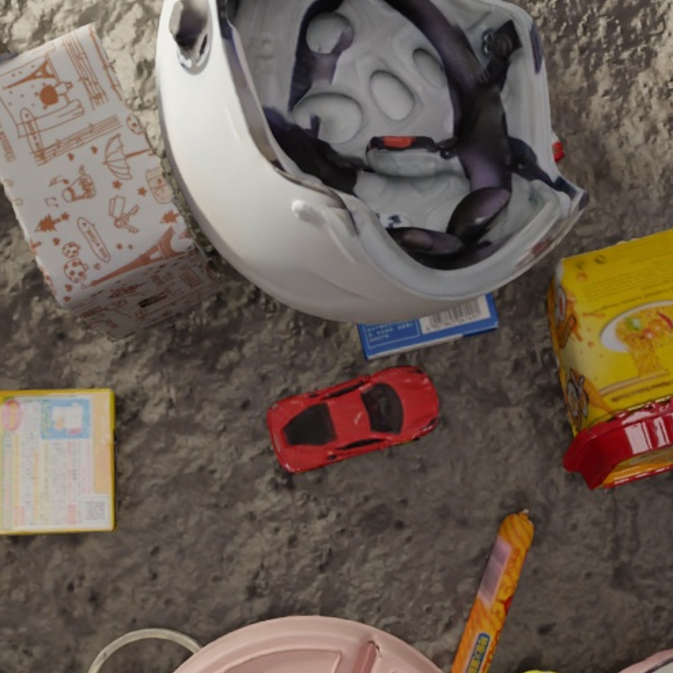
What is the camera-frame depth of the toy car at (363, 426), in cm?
76.5
